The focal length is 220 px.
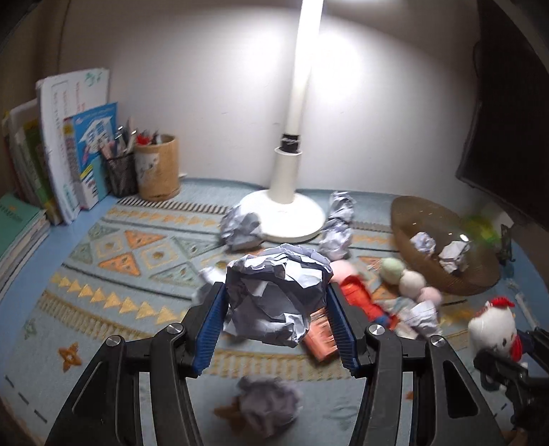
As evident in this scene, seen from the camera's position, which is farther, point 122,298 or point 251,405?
point 122,298

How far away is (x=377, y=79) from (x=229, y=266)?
45.4cm

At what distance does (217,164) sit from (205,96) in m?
0.15

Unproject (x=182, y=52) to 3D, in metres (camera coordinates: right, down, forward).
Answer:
(-0.185, -0.348, 0.314)

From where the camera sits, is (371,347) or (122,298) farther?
(122,298)

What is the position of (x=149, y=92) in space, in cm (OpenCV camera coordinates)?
(-27.0, -28.6, 35.7)

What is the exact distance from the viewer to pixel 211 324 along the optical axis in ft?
0.28

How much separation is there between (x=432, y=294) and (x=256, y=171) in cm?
40.3

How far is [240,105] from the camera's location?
386 millimetres

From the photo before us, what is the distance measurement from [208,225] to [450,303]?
1.445 ft

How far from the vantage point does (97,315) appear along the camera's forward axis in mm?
183

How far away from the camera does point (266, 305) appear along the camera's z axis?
9.6 centimetres

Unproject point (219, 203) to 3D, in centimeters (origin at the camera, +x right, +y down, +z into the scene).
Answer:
(-10.8, -3.9, 42.3)

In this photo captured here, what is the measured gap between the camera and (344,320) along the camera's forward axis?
0.273ft

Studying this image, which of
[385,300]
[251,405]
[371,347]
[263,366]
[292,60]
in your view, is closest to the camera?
[371,347]

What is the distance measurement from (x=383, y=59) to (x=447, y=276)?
41.4 centimetres

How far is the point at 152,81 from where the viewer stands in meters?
0.34

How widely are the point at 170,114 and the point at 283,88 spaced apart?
0.792 feet

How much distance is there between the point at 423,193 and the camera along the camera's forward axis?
1.547 feet

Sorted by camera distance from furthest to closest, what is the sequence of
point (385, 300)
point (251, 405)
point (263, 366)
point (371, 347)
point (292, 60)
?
point (292, 60) → point (385, 300) → point (263, 366) → point (251, 405) → point (371, 347)

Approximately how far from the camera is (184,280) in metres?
0.26

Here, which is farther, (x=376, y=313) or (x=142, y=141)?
(x=142, y=141)

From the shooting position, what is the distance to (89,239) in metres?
0.28
